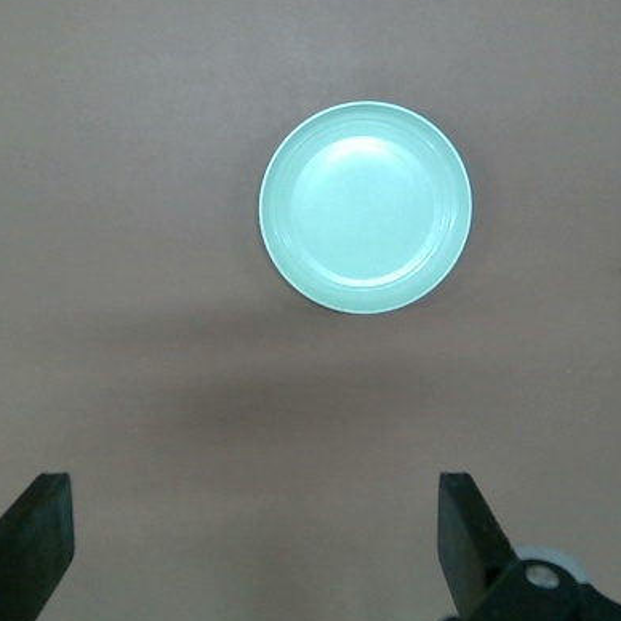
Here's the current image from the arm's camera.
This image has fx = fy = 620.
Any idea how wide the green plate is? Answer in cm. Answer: 19.5 cm
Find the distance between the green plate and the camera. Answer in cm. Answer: 59.1 cm
